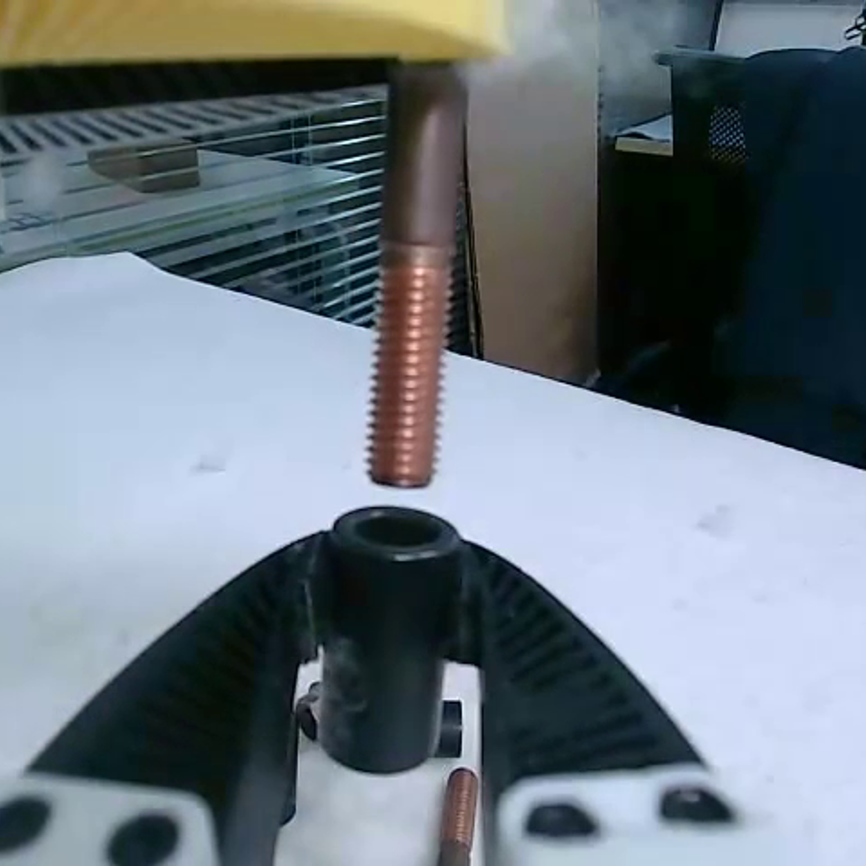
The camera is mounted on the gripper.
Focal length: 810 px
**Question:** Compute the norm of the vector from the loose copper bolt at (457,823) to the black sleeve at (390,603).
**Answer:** roughly 12.7 cm

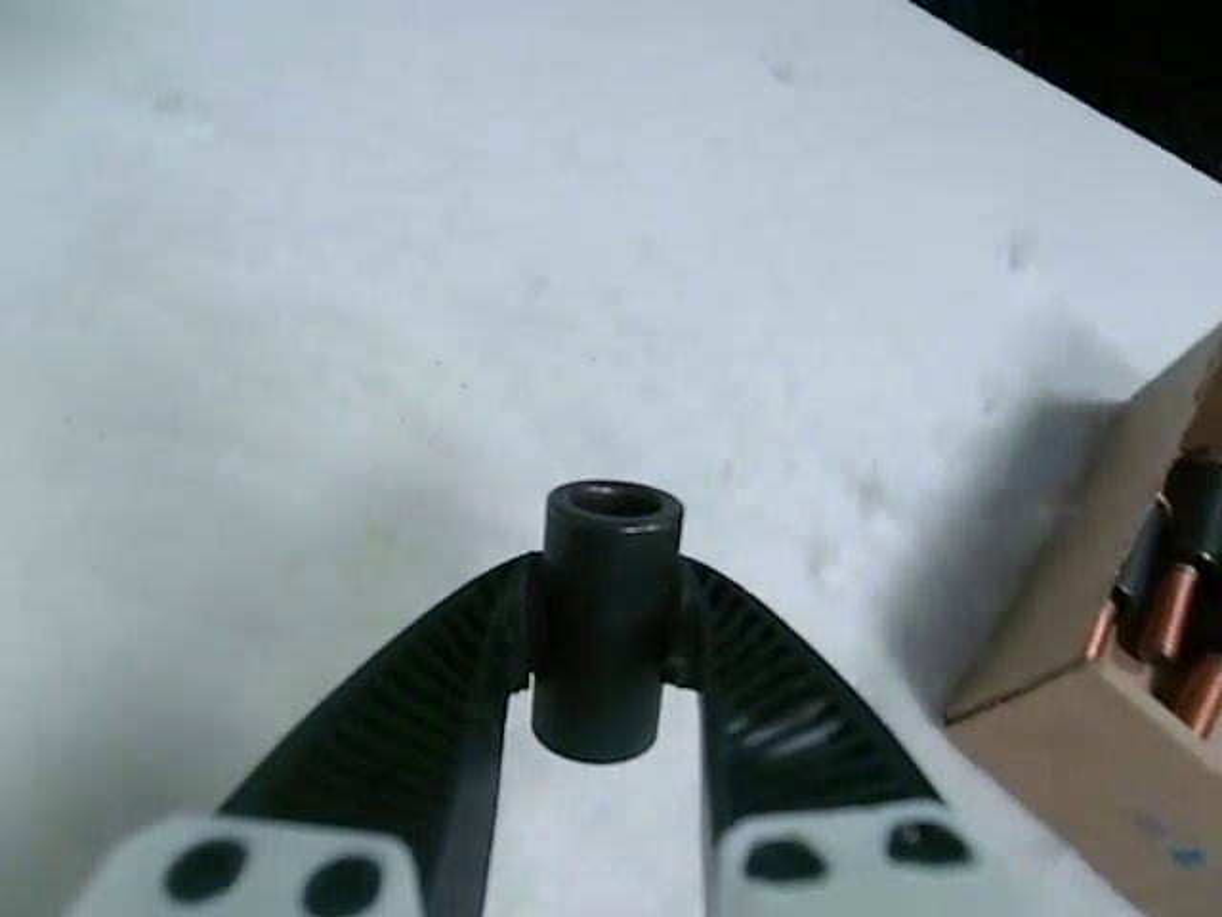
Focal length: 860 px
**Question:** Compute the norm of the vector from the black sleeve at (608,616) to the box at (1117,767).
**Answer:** roughly 12.5 cm

